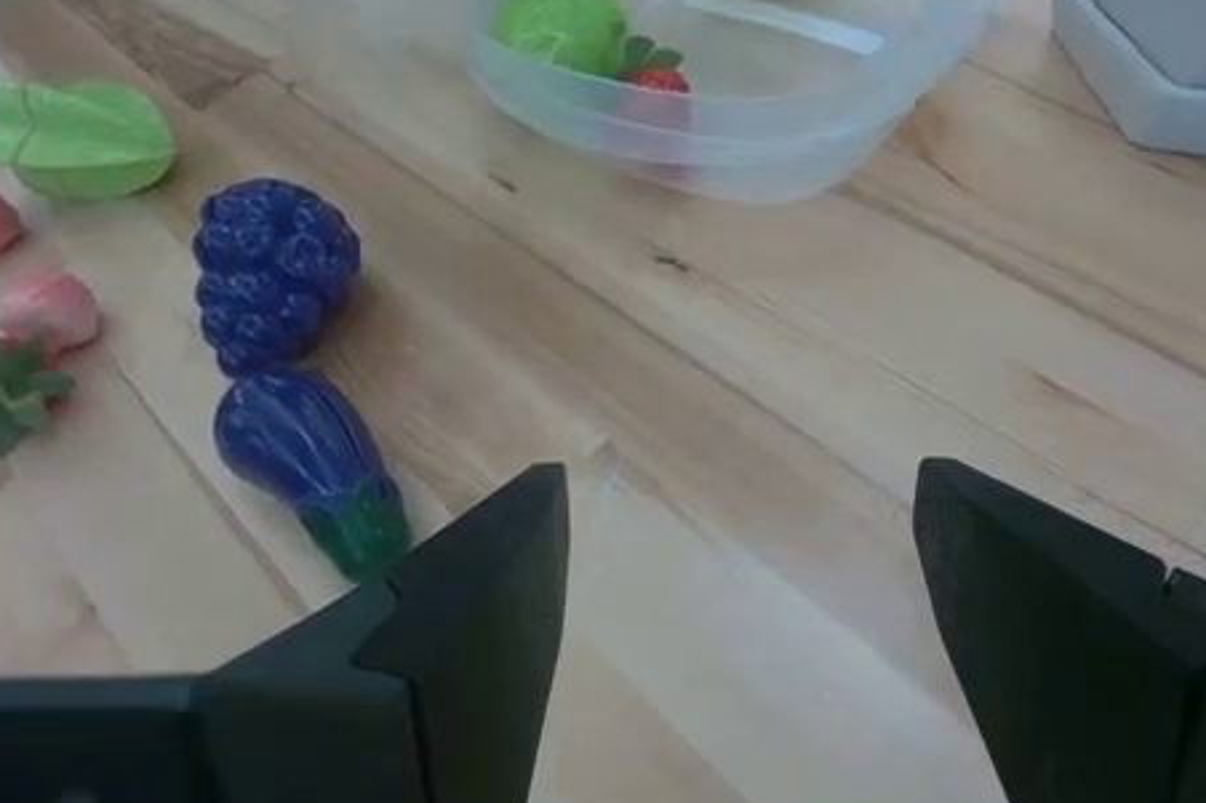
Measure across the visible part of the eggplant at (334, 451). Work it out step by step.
Physical size ≈ 2.8 cm
Edges: (287, 503), (361, 422)
Apparent size = √((361 − 287)² + (503 − 422)²) = 110 px
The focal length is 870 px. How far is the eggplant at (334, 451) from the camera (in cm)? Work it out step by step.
Distance from the camera = focal length × physical size / apparent size = 870 × 2.8 / 110 = 22.1 cm
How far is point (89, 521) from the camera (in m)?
0.264
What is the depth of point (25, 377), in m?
0.278
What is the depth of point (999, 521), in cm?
8.5
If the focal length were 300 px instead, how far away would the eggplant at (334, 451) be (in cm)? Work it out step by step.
Distance from the camera = focal length × physical size / apparent size = 300 × 2.8 / 110 = 7.6 cm
